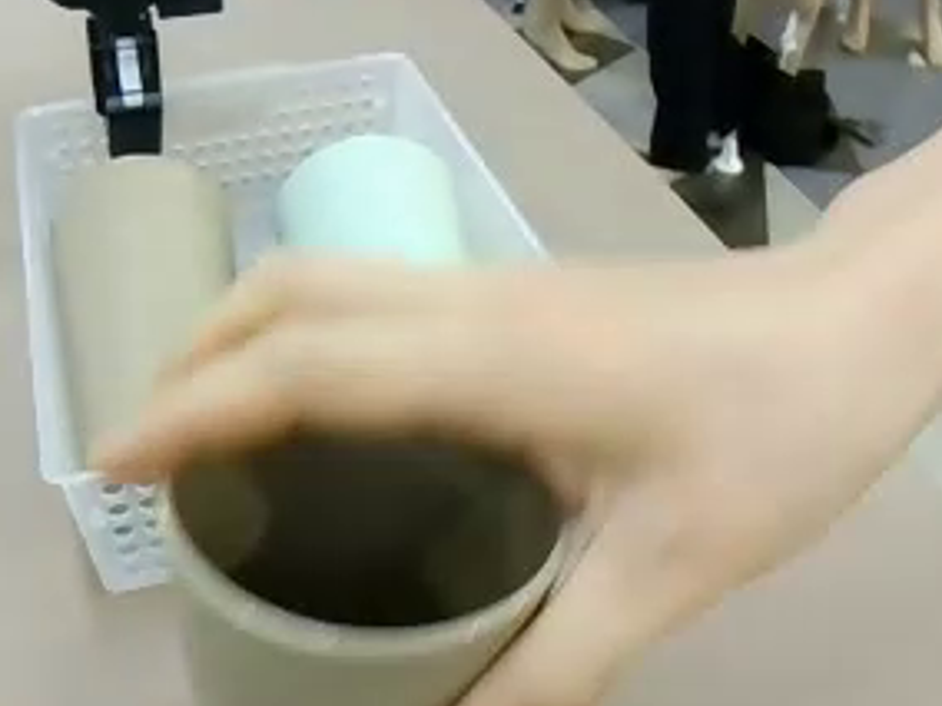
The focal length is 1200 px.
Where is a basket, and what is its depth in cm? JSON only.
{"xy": [243, 127], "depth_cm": 63.2}
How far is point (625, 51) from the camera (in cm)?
269.7
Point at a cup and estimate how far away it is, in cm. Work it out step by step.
Location: (369, 193)
Edge pixels: (284, 188), (455, 204)
Size in the image = sqrt((455 - 284)^2 + (204 - 188)^2) = 172 px
True size ≈ 7.4 cm
Distance = focal length * true size / size in the image = 1200 * 7.4 / 172 = 51.6 cm
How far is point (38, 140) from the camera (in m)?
0.594
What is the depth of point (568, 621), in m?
0.212
